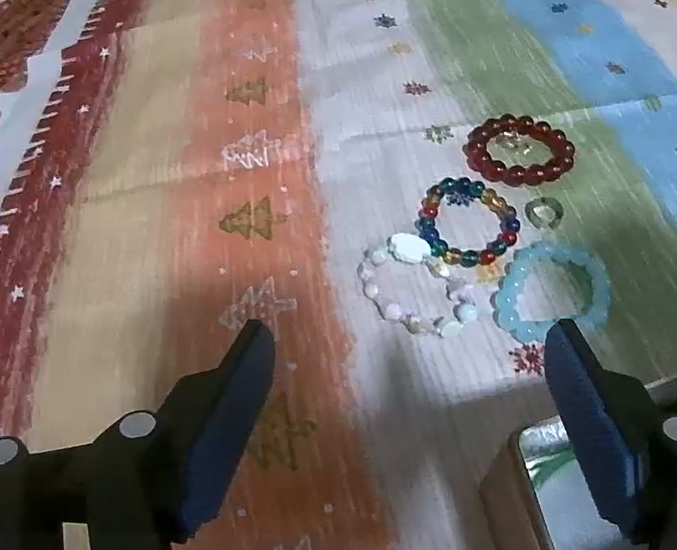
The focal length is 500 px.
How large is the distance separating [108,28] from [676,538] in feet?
2.064

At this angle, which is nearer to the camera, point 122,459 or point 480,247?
point 122,459

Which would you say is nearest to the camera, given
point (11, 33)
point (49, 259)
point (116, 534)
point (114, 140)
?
point (116, 534)

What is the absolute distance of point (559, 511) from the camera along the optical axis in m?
0.189

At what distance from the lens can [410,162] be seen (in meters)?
0.323

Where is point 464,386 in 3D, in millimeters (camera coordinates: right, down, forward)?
(59, 55, 232)

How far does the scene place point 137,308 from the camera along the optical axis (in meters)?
0.275

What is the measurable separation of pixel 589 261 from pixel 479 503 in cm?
15.2

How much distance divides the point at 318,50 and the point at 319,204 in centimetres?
18.5

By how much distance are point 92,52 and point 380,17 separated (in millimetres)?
313

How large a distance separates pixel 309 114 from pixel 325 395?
216mm

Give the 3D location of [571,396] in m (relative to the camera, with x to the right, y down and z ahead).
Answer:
(0.048, 0.027, 0.096)

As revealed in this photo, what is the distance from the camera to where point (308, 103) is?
0.367m

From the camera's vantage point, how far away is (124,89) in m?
0.411

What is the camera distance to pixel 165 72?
0.415m

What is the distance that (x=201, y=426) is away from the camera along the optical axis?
0.274ft

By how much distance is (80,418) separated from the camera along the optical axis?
235mm

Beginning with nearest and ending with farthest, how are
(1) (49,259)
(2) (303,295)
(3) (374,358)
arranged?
(3) (374,358) < (2) (303,295) < (1) (49,259)

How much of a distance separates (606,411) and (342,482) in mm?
153

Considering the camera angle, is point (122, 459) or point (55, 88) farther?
point (55, 88)

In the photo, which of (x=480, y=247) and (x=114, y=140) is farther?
(x=114, y=140)

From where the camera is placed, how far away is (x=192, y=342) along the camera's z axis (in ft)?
0.851

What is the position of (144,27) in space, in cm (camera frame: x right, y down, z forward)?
(-22.2, -26.0, 47.2)
